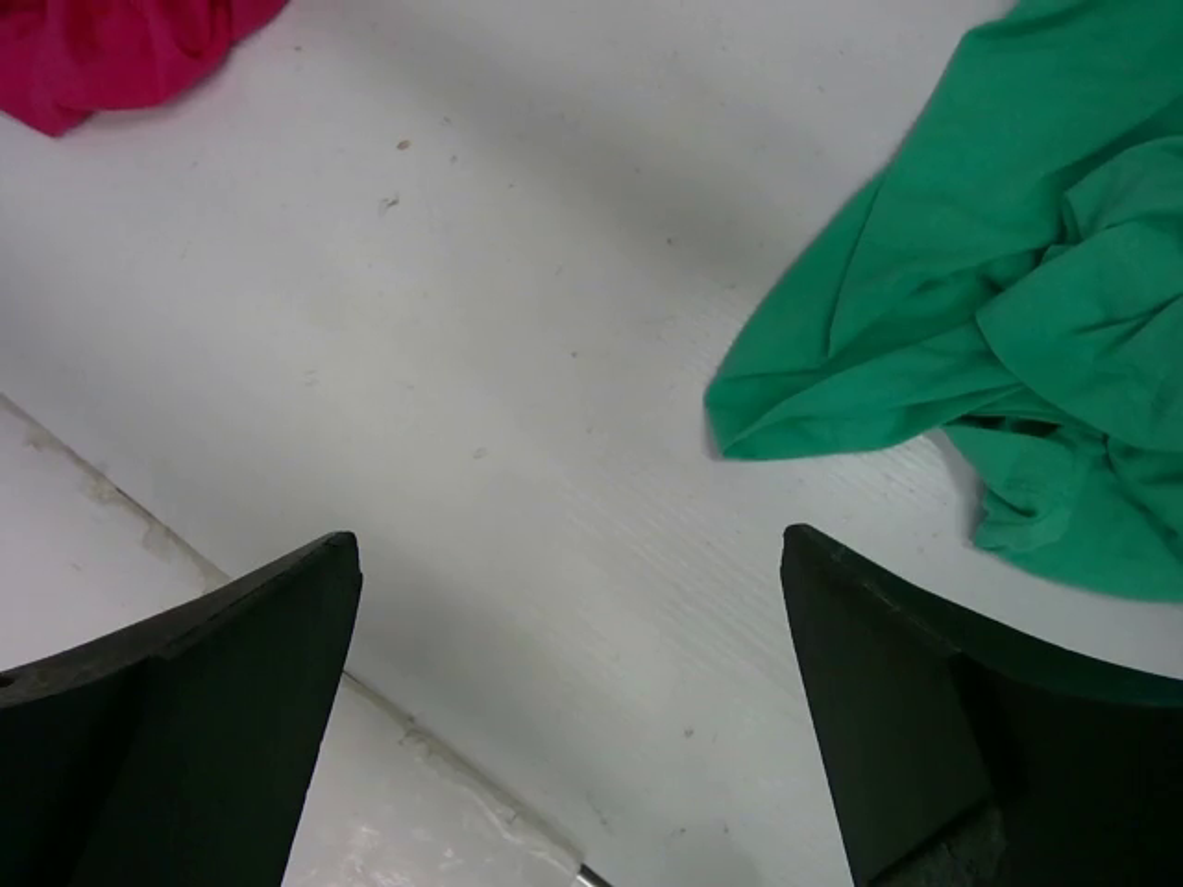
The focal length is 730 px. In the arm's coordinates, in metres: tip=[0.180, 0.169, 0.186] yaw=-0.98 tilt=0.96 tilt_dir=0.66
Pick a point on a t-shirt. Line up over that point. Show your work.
T-shirt: at (111, 56)
Where the gripper would land: (623, 523)
Offset right in the picture: about -0.228 m
Offset up in the picture: about 0.213 m
Picture right, in the arm's axes = (cos(yaw), sin(yaw)) = (cos(-0.98), sin(-0.98)) = (0.557, -0.830)
Picture up, in the arm's axes = (-sin(yaw), cos(yaw)) = (0.830, 0.557)
Move = offset right * picture right + offset up * picture up = -0.228 * (0.557, -0.830) + 0.213 * (0.830, 0.557) = (0.050, 0.308) m
New position = tip + move = (0.180, 0.169) + (0.050, 0.308) = (0.230, 0.477) m
Length of the move = sqrt(0.050^2 + 0.308^2) = 0.312 m
Already lined up (within 0.02 m)? 0.312 >= 0.02, so no
